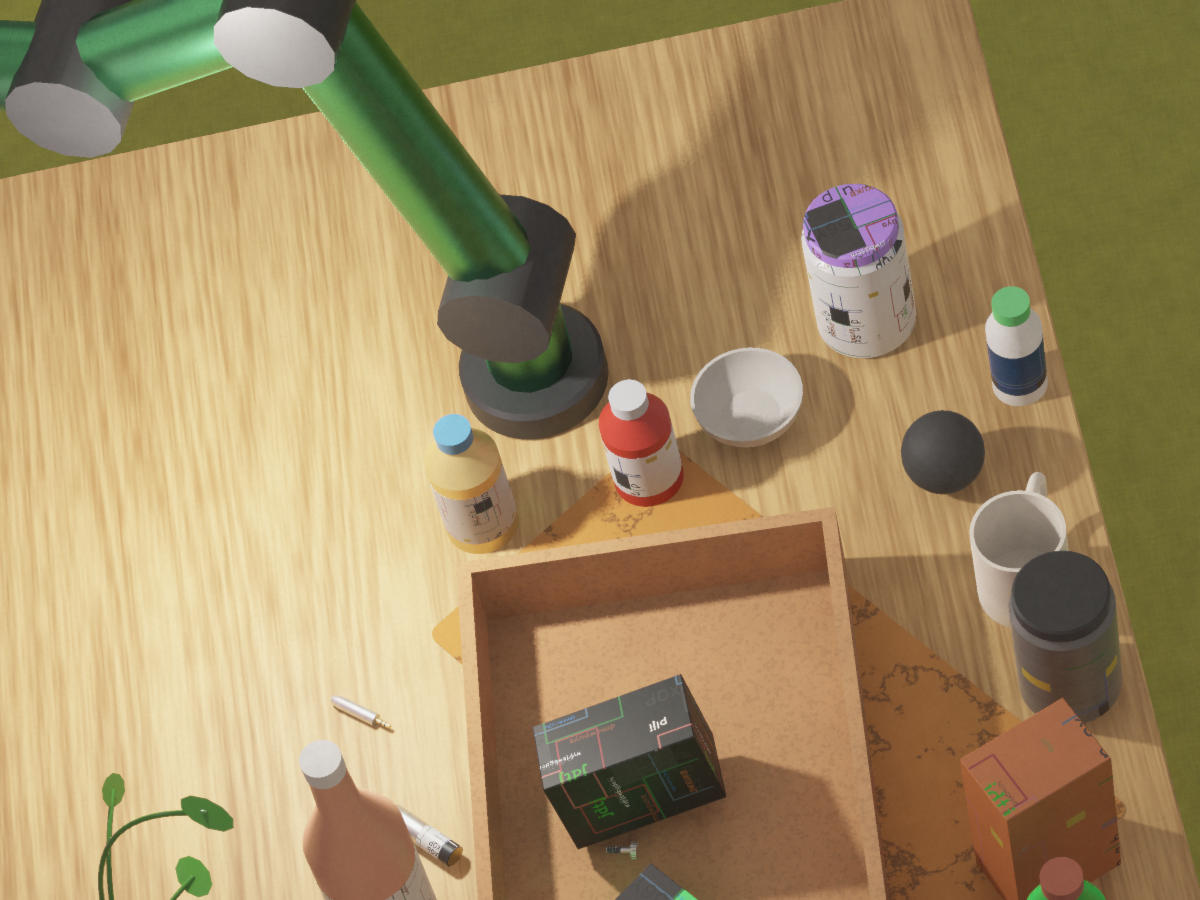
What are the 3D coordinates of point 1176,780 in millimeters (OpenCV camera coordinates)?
(544, 312, 3721)

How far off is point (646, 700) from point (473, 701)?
0.457ft

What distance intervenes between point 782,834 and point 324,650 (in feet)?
1.36

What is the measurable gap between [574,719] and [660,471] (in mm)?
256

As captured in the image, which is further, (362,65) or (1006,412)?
(1006,412)

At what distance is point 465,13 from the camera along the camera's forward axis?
14.393 ft

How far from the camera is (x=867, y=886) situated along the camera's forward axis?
2959 mm

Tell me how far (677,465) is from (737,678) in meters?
0.19

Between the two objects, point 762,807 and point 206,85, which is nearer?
point 762,807

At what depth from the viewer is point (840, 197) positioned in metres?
3.15

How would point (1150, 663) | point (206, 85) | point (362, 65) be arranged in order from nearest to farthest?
1. point (362, 65)
2. point (1150, 663)
3. point (206, 85)

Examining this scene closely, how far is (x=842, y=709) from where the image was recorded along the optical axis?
304.7 centimetres

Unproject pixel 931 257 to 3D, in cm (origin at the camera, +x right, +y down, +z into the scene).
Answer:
(27.6, -16.0, 327.8)

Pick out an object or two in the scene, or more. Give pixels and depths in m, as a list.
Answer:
- mug (1012, 541): 3.091 m
- battery (431, 839): 3.023 m

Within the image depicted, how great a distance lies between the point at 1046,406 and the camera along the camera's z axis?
10.427 ft

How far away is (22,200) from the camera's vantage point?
3464 millimetres

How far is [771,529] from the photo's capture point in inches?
120.67

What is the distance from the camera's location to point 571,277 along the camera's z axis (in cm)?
332.4
